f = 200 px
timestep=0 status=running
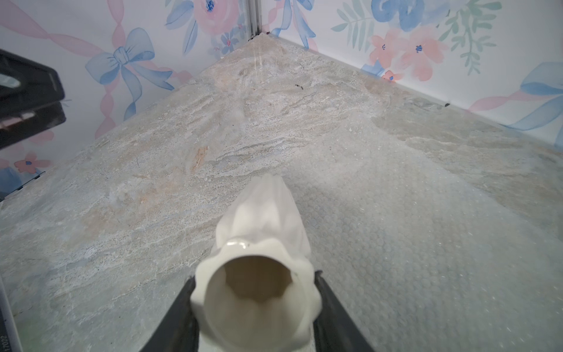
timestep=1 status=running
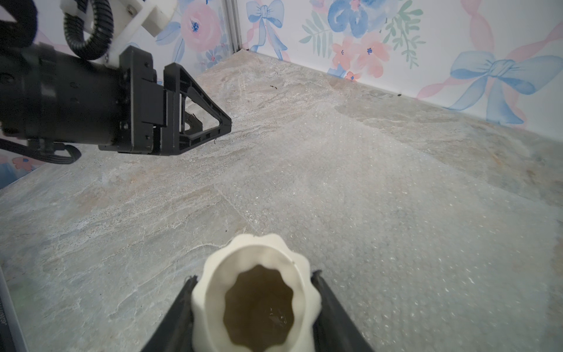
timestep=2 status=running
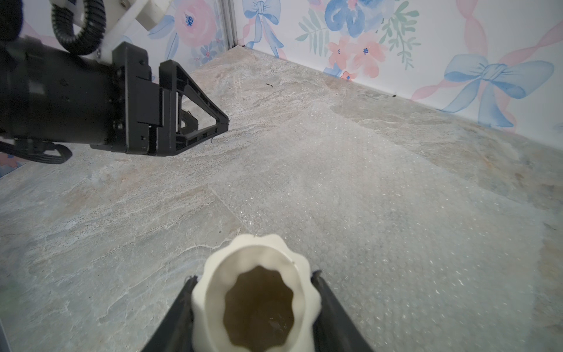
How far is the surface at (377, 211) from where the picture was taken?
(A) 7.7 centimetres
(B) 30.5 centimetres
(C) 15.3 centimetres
(B)

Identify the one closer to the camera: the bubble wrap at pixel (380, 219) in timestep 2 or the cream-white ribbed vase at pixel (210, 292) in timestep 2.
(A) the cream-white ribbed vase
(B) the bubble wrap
(A)

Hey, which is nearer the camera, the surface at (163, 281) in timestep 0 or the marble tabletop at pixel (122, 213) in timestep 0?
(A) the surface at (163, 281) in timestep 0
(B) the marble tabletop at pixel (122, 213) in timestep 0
(A)

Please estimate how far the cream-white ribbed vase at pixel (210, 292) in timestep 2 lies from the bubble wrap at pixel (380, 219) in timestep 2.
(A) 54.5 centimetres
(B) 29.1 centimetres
(B)

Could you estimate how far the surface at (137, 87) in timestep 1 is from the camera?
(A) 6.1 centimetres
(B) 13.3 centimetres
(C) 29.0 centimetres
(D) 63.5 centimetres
(B)

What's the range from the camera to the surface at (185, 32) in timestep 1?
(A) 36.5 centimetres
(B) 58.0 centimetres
(B)

